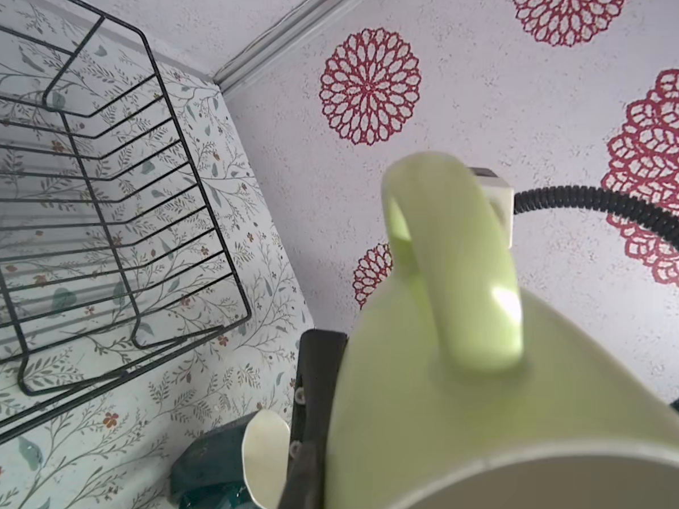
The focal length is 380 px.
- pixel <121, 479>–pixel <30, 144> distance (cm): 33
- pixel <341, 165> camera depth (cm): 79
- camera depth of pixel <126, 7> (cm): 58
